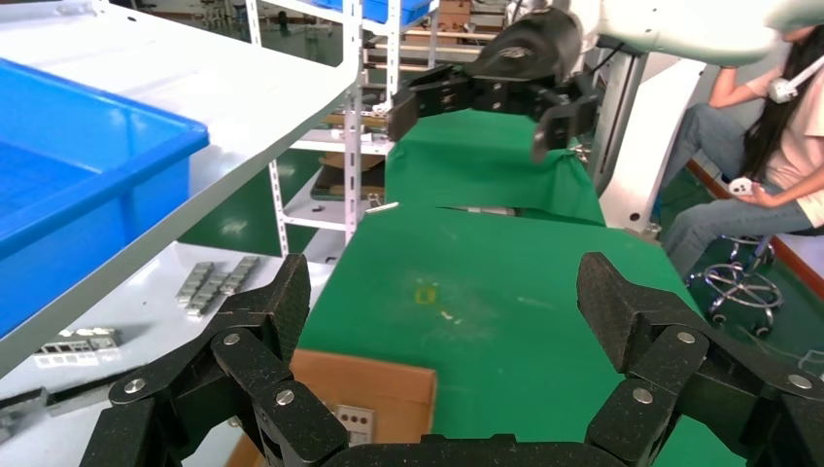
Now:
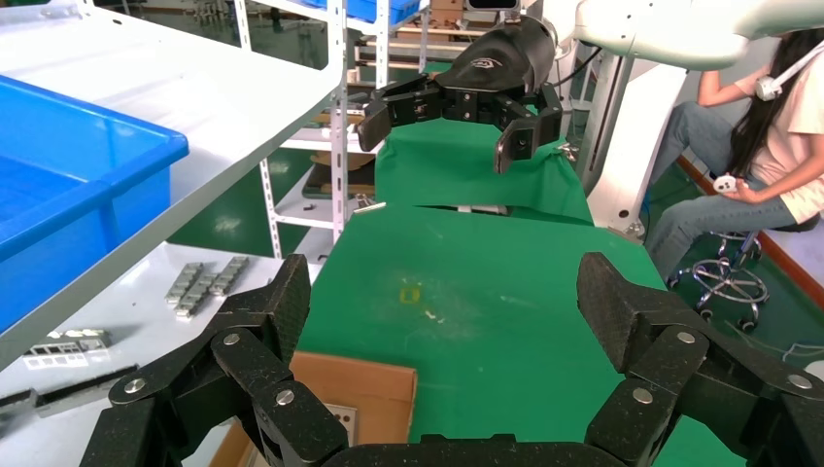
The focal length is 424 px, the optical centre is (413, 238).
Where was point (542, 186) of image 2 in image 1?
[554, 187]
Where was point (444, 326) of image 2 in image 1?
[461, 327]
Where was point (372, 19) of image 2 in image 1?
[383, 20]
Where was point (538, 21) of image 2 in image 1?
[565, 13]
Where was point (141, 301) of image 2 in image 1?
[151, 300]
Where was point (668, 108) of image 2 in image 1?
[682, 108]
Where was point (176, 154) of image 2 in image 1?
[197, 143]
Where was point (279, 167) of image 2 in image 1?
[286, 170]
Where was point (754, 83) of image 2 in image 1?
[767, 84]
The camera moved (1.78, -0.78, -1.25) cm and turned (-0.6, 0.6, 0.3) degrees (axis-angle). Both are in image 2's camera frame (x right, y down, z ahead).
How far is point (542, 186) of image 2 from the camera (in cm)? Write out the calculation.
In image 1: (554, 187)
Lens distortion: small
Without the rotation = (554, 187) rotated by (0.6, -0.6, -0.3) degrees = (549, 182)
Shift in x = 549 - 542 = 7 px, too small to triangulate
Estimated depth ≈ 136.6 cm
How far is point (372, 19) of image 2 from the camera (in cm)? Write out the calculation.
In image 1: (383, 20)
Lens distortion: small
Without the rotation = (383, 20) rotated by (0.6, -0.6, -0.3) degrees = (377, 14)
Shift in x = 377 - 372 = 5 px, too small to triangulate
Estimated depth ≈ 132.7 cm
